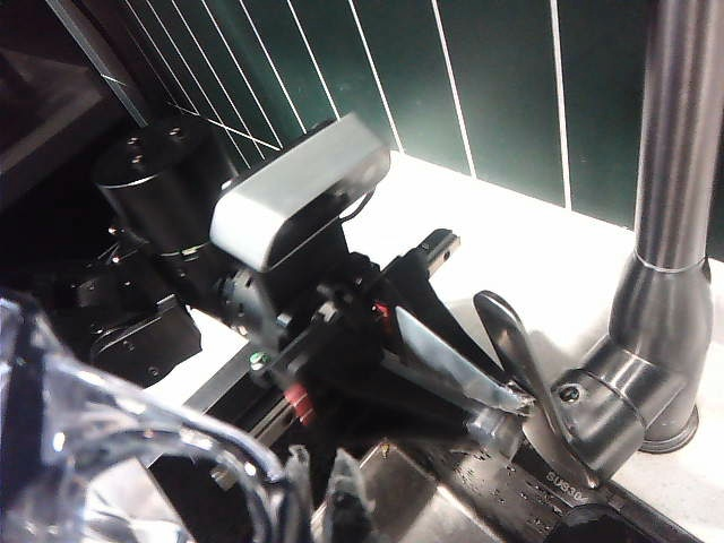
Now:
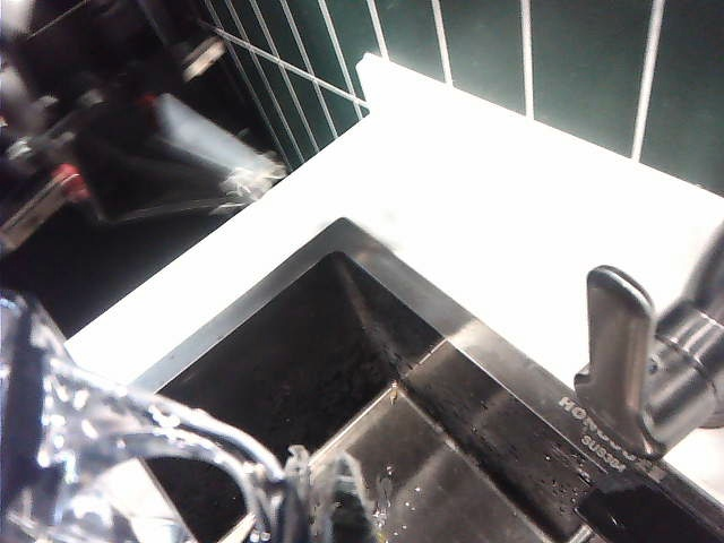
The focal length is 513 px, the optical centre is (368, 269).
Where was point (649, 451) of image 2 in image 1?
[591, 482]
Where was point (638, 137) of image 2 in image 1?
[567, 189]
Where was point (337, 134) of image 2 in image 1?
hidden
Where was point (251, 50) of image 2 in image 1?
[226, 130]
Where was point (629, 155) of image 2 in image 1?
[563, 205]
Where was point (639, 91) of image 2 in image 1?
[559, 151]
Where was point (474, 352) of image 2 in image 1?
hidden
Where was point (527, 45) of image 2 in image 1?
[461, 118]
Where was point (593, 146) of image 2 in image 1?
[531, 199]
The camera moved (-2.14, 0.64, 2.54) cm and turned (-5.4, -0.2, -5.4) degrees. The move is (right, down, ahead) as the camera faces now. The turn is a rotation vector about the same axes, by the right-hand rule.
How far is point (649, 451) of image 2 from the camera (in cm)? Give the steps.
In image 1: (591, 482)
Lens distortion: small
Without the rotation = (591, 482) rotated by (5.4, 0.2, 5.4) degrees = (567, 447)
Shift in x = 567 − 649 = -82 px
Pixels from centre = 567 − 368 = 199 px
Depth = (focal length × move right − pixels from centre × move ahead) ÷ shift = (513 × (-2.14) − 199 × 2.54) ÷ (-82) = (-1097.82 − 505.46) ÷ (-82) = -1603.28 ÷ (-82) = 19.6 cm
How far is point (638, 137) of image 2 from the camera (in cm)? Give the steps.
In image 1: (567, 189)
Lens distortion: small
Without the rotation = (567, 189) rotated by (5.4, 0.2, 5.4) degrees = (582, 158)
Shift in x = 582 − 638 = -56 px
Pixels from centre = 582 − 368 = 214 px
Depth = (focal length × move right − pixels from centre × move ahead) ÷ shift = (513 × (-2.14) − 214 × 2.54) ÷ (-56) = (-1097.82 − 543.56) ÷ (-56) = -1641.38 ÷ (-56) = 29.3 cm
